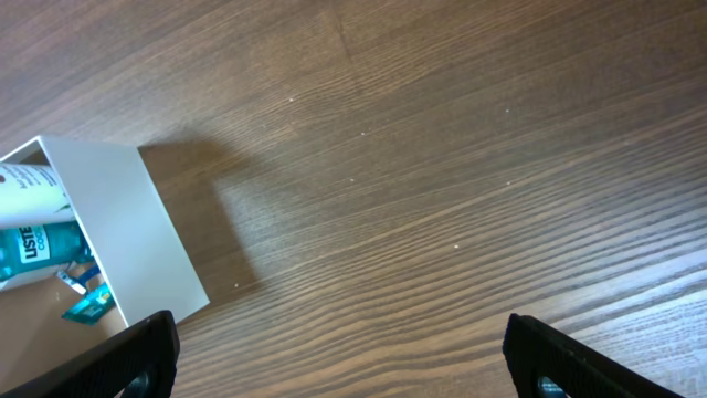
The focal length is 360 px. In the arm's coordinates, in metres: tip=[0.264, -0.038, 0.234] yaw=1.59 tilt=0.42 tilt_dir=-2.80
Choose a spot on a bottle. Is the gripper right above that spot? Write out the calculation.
Bottle: at (38, 247)
Where the gripper would land: (388, 226)
Error right in the picture ≈ -0.297 m
Error up in the picture ≈ -0.017 m
Picture right, in the arm's axes = (cos(yaw), sin(yaw)) = (cos(1.59), sin(1.59)) = (-0.019, 1.000)
Picture up, in the arm's axes = (-sin(yaw), cos(yaw)) = (-1.000, -0.019)
Move = error right * picture right + error up * picture up = -0.297 * (-0.019, 1.000) + (-0.017) * (-1.000, -0.019) = (0.023, -0.297) m
New position = tip + move = (0.264, -0.038) + (0.023, -0.297) = (0.287, -0.335) m
Distance to move = sqrt(0.023^2 + (-0.297)^2) = 0.298 m
Lined up (within 0.02 m)? 0.298 >= 0.02, so no
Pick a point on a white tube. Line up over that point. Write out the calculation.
White tube: at (35, 205)
Where the gripper would land: (388, 226)
Error right in the picture ≈ -0.266 m
Error up in the picture ≈ 0.021 m
Picture right, in the arm's axes = (cos(yaw), sin(yaw)) = (cos(1.59), sin(1.59)) = (-0.019, 1.000)
Picture up, in the arm's axes = (-sin(yaw), cos(yaw)) = (-1.000, -0.019)
Move = error right * picture right + error up * picture up = -0.266 * (-0.019, 1.000) + 0.021 * (-1.000, -0.019) = (-0.016, -0.266) m
New position = tip + move = (0.264, -0.038) + (-0.016, -0.266) = (0.248, -0.304) m
Distance to move = sqrt((-0.016)^2 + (-0.266)^2) = 0.266 m
Lined up before moving (within 0.02 m)? 0.266 >= 0.02, so no
